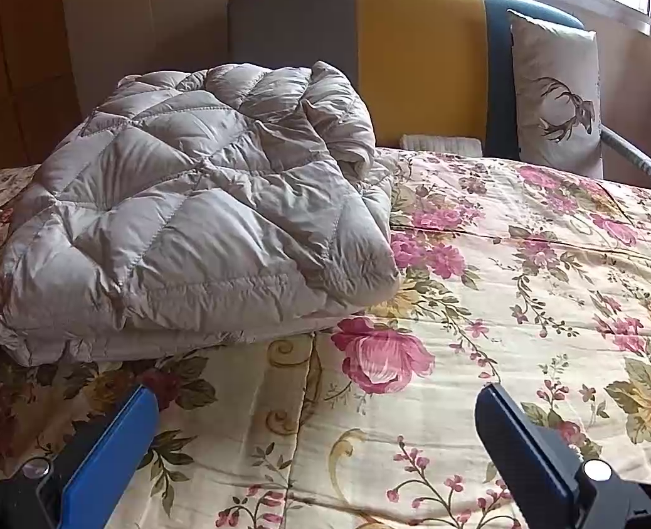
point (394, 504) depth estimate (inches) ... 6
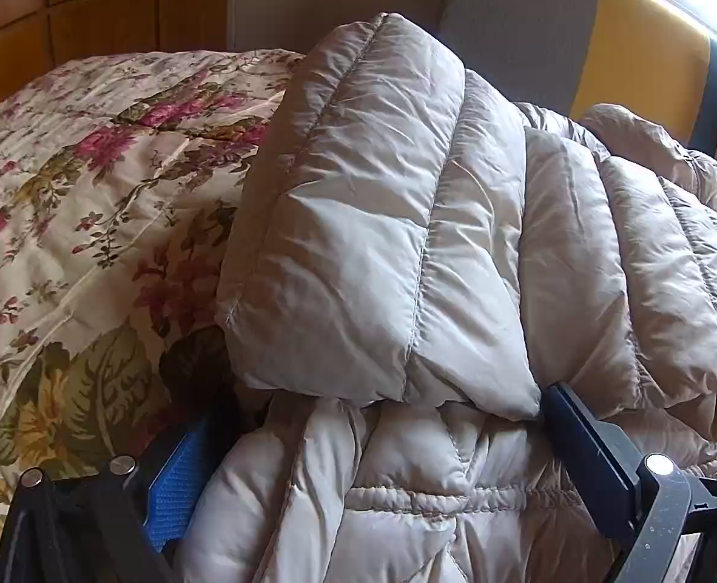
point (183, 384) depth estimate (inches) ... 4
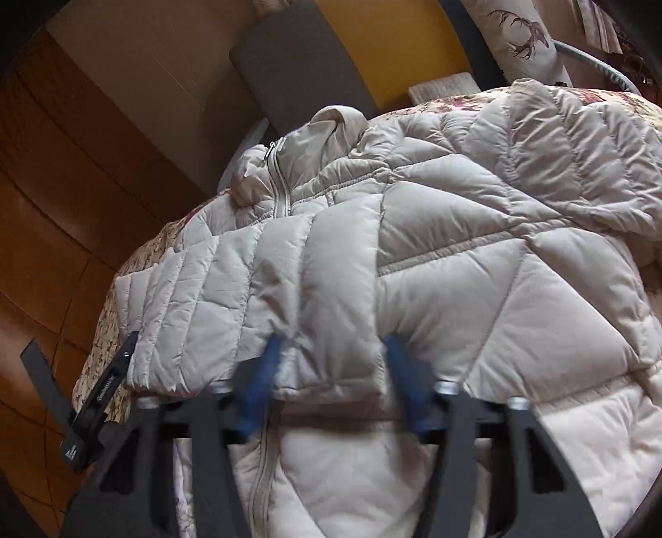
point (446, 378) depth estimate (inches) ... 3
